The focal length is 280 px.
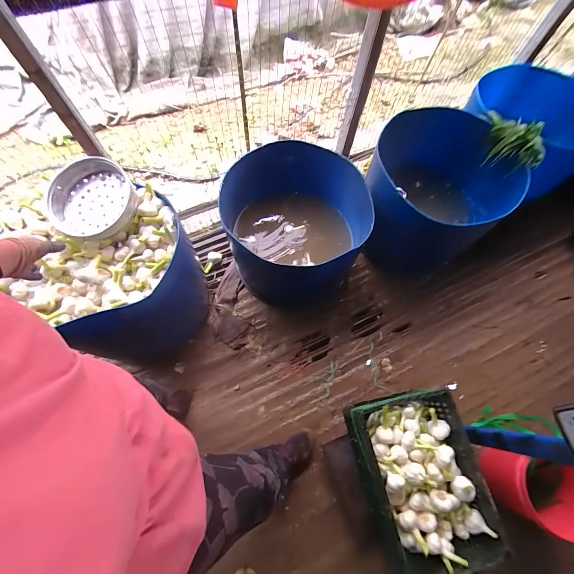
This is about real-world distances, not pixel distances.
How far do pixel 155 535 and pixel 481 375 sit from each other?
1.260m

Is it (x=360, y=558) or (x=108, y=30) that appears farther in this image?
(x=108, y=30)

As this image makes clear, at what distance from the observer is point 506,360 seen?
1.171 m

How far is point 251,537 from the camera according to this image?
937 mm

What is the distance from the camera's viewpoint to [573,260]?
131.5 centimetres

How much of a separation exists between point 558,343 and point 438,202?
778 mm

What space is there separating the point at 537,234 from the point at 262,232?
1.350 meters

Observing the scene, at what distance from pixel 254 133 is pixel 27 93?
1.456 m

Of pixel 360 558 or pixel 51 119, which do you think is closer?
pixel 360 558

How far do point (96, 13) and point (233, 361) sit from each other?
2.408 meters

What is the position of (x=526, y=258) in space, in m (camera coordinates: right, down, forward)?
(1.152, -0.136, 1.355)

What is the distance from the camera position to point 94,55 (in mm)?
2003

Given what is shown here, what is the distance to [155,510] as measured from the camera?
1.020 ft

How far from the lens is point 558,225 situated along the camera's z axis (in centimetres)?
135.0

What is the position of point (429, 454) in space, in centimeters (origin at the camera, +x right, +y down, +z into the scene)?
(42.0, 49.3, 82.3)

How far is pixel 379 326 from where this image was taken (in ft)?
4.102

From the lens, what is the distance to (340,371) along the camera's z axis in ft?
3.834

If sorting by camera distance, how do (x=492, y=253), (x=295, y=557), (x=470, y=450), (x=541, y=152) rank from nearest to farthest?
(x=470, y=450) < (x=295, y=557) < (x=541, y=152) < (x=492, y=253)

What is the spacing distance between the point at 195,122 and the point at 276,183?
1327 mm

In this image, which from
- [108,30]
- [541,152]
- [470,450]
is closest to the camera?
[470,450]

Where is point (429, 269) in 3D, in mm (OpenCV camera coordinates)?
(686, -85, 1353)

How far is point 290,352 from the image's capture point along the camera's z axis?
120.7 centimetres
